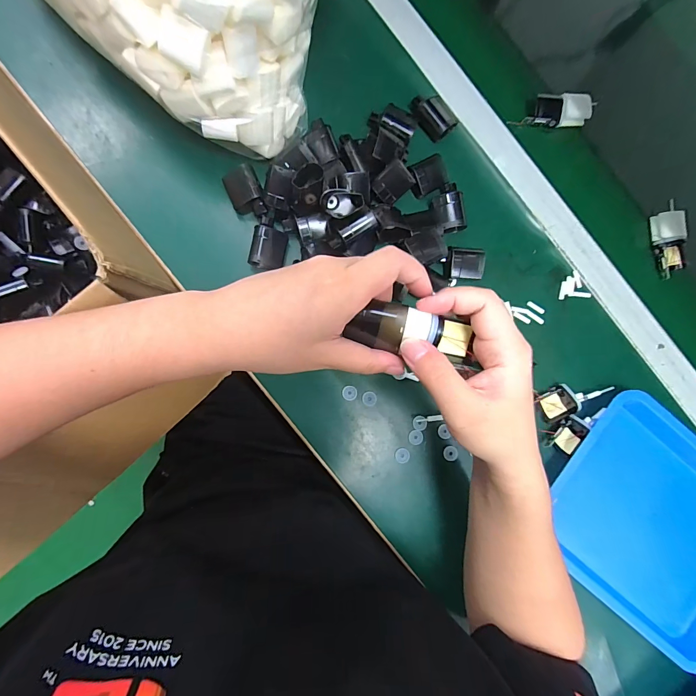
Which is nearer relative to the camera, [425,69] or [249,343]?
[249,343]

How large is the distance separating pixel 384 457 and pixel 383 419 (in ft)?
0.141

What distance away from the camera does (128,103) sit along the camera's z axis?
39.7 centimetres

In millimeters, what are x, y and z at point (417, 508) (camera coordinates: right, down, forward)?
(80, 185, 401)

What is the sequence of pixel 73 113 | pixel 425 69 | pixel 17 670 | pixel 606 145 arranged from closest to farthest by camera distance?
pixel 17 670, pixel 73 113, pixel 425 69, pixel 606 145

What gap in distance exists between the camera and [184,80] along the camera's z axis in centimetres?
30.3

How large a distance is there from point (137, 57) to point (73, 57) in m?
0.197

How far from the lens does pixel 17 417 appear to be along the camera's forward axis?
0.640 feet

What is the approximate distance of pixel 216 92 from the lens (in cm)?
31.4

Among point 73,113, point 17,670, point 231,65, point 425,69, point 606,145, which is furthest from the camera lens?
point 606,145

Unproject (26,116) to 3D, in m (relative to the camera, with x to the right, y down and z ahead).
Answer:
(-0.328, -0.236, 0.356)

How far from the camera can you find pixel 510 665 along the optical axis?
0.261m

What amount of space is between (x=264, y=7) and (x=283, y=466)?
44.4 cm

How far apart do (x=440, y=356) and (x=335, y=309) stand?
0.077 meters

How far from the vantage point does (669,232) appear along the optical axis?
458 mm

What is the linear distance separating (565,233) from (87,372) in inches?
20.76

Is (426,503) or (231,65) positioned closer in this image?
(231,65)

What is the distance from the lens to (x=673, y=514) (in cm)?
47.4

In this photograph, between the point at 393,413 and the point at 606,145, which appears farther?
the point at 606,145

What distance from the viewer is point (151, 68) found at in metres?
0.291

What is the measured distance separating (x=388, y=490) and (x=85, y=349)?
32.9 cm

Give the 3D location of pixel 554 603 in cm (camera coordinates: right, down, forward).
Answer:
(17.6, 21.7, 29.7)

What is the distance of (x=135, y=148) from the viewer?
39.6cm
